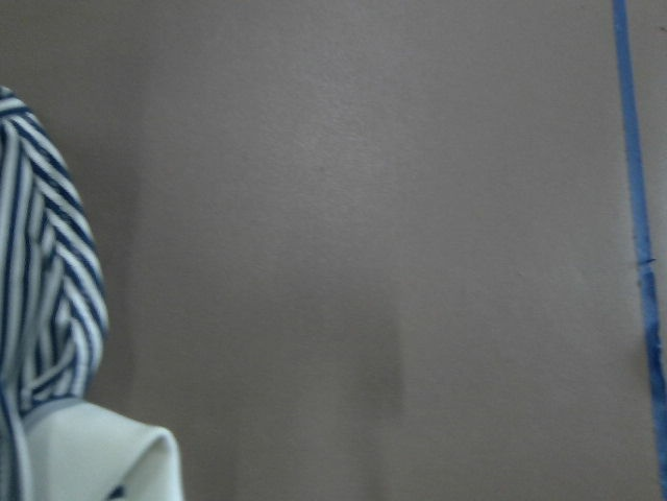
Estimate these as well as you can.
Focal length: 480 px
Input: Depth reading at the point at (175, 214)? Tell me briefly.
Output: 7.8 in, roughly.
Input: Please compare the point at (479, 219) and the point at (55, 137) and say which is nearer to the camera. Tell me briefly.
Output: It's the point at (55, 137).
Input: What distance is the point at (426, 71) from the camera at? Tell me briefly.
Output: Estimated at 9.7 in.
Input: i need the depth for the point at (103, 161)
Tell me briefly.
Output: It's about 7.7 in away.
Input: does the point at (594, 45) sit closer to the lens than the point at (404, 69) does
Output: no
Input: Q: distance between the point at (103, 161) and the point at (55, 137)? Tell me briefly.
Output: It comes to 0.8 in.
